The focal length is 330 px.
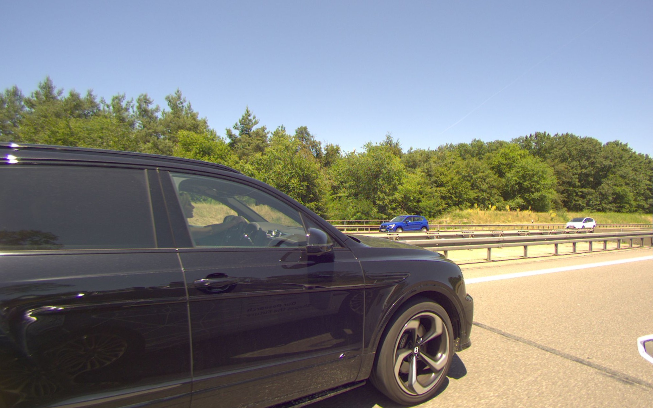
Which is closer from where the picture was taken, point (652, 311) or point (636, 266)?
point (652, 311)

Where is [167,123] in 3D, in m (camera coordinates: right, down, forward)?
(-21.24, -10.45, 44.02)

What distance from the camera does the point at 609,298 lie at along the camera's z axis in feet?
19.1

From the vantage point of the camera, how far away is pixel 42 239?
2.26m

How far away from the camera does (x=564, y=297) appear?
5841mm

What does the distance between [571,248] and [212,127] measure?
4586 centimetres

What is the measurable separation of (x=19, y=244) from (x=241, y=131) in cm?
4911

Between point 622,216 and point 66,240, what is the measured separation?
9261cm

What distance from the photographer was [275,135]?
4336cm

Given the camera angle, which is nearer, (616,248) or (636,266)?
(636,266)

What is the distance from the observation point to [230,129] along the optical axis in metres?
48.9

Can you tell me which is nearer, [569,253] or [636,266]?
[636,266]

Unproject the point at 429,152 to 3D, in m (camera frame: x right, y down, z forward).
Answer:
(19.49, -10.07, 64.84)

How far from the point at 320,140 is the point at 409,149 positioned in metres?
19.9

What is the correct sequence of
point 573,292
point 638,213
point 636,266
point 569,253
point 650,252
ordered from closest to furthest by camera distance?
1. point 573,292
2. point 636,266
3. point 569,253
4. point 650,252
5. point 638,213

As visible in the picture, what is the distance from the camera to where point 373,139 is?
177ft

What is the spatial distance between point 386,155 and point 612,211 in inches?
2140

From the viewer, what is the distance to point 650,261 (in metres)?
10.3

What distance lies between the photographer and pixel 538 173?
68.7m

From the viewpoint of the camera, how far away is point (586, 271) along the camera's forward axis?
8208 millimetres

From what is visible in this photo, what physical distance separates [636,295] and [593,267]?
11.1 feet

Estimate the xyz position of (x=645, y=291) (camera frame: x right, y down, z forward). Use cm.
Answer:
(597, 155, 632)

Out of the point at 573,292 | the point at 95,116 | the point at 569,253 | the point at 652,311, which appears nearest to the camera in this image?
the point at 652,311
